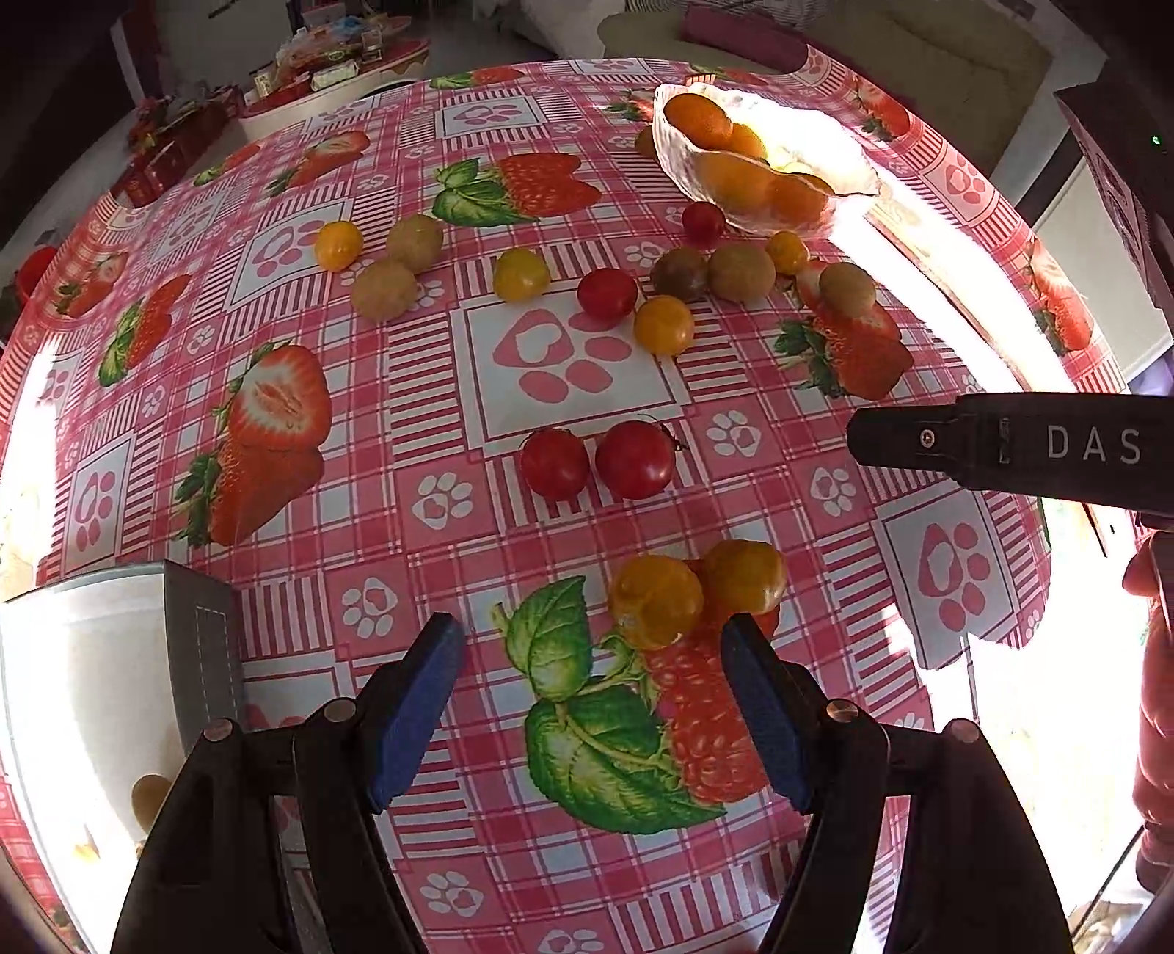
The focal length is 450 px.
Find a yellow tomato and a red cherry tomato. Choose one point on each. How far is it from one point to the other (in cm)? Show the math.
Yellow tomato: at (654, 601), depth ≈ 10.8 cm
Red cherry tomato: at (637, 452), depth ≈ 12.4 cm
Offset across the image ≈ 3.8 cm
Depth offset = 12.4 - 10.8 = 1.6 cm
Straight-line distance = √(offset across the image² + depth offset²) = √(3.8² + 1.6²) = 4.1 cm
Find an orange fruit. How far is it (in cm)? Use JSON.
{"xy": [340, 240], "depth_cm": 15.4}
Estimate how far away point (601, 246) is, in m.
0.177
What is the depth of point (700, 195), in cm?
17.5
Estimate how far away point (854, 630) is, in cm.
12.6
